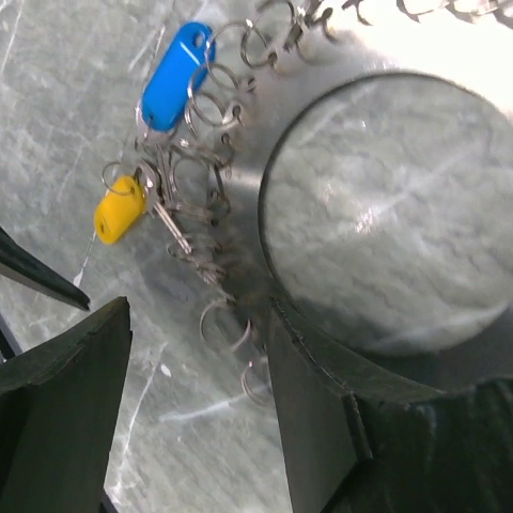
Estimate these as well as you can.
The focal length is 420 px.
Suppose the yellow key at pixel (121, 208) gets flicked horizontally so it crosses the whole picture before leaving. Does it go left or right?
a) right b) left
a)
For 'the gripper does not have the yellow key at pixel (121, 208) on its ___ side' to be inaccurate in the camera view, which word goes in the blank, left or right?
a) left b) right
a)
Starting at the middle of the photo, does the path to the blue key at pixel (176, 74) head towards or away from the right border?
a) towards b) away from
b)
